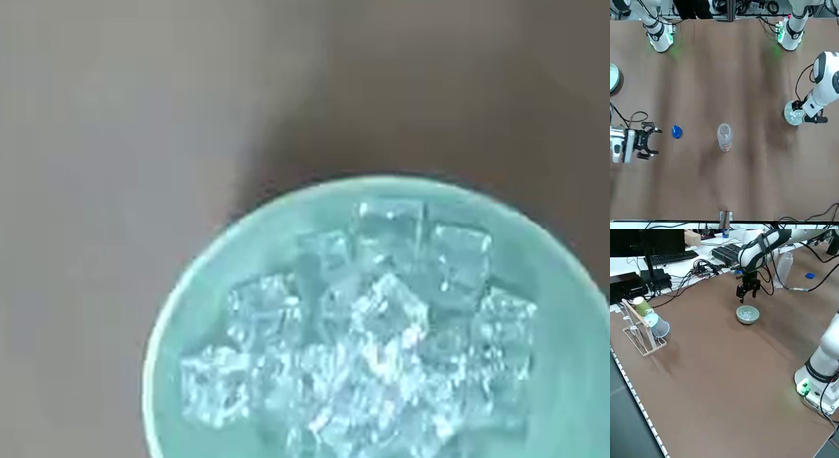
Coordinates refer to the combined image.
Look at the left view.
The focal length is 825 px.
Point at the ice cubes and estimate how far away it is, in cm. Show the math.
Position in the image: (377, 371)
Edges: (274, 271), (479, 448)
Size in pixels = √((479 − 274)² + (448 − 271)²) = 271 px
Physical size ≈ 8.7 cm
Distance = focal length × physical size / size in pixels = 825 × 8.7 / 271 = 26.5 cm
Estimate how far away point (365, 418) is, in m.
0.26
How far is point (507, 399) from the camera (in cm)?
25.9
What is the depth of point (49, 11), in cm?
24.8
